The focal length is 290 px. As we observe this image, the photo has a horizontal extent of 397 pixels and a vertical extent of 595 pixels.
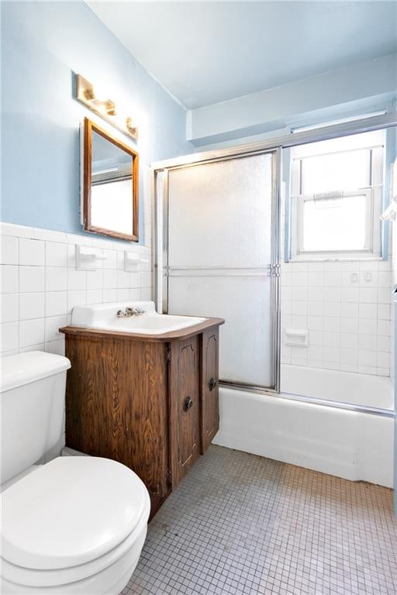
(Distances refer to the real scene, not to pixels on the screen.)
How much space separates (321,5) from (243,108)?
2.83ft

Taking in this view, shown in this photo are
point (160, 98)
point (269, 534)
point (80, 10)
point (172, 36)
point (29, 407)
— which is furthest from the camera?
point (160, 98)

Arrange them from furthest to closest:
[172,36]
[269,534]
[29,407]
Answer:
[172,36], [269,534], [29,407]

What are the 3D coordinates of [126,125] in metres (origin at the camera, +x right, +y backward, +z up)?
(-0.46, -1.85, 1.09)

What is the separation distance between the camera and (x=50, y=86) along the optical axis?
136 cm

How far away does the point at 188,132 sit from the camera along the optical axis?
261cm

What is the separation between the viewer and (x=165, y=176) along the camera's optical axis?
6.98ft

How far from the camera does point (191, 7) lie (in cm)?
164

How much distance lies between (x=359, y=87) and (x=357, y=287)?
144cm

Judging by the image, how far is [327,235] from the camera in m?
2.46

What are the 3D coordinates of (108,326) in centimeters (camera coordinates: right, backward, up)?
(-46, -150, -15)

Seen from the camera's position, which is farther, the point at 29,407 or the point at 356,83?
the point at 356,83

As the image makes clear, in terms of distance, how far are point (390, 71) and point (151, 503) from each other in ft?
9.82

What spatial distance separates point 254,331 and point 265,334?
0.23 ft

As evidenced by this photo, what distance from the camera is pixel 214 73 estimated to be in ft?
7.01

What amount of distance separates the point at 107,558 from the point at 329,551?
935 millimetres

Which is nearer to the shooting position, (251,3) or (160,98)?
(251,3)

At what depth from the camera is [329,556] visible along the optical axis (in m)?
1.13

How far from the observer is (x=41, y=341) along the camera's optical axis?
1.33 m

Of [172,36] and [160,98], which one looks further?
[160,98]

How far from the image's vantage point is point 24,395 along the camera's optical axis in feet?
3.32

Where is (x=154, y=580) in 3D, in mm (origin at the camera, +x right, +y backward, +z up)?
(-159, -1053, -1027)

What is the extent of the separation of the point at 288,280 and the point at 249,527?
1804mm
